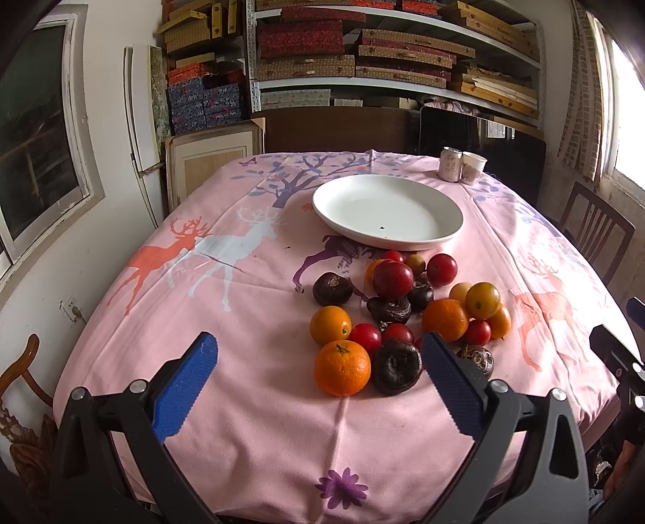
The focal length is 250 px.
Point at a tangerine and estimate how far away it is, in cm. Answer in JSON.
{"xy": [330, 323], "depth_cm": 20.6}
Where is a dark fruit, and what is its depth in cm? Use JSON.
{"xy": [332, 290], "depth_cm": 25.8}
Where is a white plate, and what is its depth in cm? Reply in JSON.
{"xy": [383, 211], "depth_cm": 42.0}
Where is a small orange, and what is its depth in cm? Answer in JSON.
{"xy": [343, 366], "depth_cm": 16.9}
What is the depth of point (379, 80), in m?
1.06
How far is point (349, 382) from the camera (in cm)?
16.6
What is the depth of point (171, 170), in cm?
126.7
